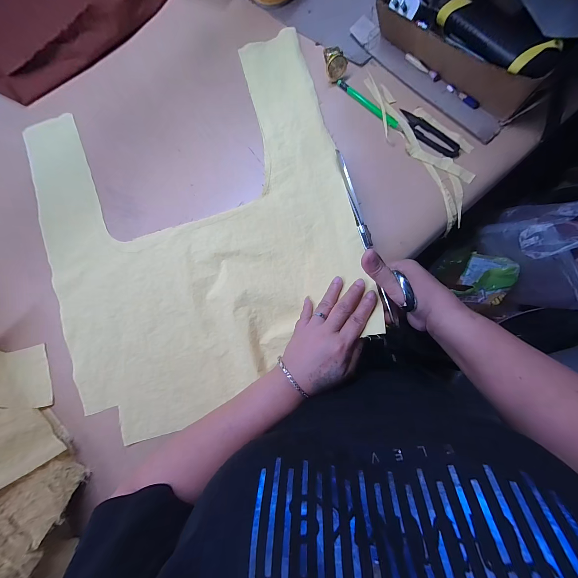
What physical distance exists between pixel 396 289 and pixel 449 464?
0.479 feet

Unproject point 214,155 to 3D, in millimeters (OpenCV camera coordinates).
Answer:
(-112, -202, 379)

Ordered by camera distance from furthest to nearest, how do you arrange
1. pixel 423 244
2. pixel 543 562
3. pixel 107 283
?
1. pixel 107 283
2. pixel 423 244
3. pixel 543 562

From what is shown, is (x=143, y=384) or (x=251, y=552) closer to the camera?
(x=251, y=552)

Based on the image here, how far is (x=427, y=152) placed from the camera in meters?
0.34

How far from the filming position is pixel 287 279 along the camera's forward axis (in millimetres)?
345

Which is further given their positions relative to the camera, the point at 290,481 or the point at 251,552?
the point at 290,481

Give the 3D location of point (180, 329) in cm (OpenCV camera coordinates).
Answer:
(-15.6, 5.8, 36.0)

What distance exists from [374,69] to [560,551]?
0.49m

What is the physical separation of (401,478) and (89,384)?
0.42 m

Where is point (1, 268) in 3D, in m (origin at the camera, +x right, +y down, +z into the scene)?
(-0.458, -0.033, 0.399)

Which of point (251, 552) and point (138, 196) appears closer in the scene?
point (251, 552)

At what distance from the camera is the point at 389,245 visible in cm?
33.2

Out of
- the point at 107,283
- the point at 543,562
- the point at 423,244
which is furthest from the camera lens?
the point at 107,283

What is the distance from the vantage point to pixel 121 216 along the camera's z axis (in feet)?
1.25

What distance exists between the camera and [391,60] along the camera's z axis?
1.156ft

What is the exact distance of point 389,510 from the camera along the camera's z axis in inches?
5.65

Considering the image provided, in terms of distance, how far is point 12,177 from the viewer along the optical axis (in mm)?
448

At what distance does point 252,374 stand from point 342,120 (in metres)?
0.37

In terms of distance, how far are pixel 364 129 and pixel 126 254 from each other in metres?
0.39

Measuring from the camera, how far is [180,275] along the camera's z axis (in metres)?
0.36

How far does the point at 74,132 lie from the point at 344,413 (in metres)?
0.56

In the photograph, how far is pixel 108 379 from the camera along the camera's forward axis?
0.37 metres
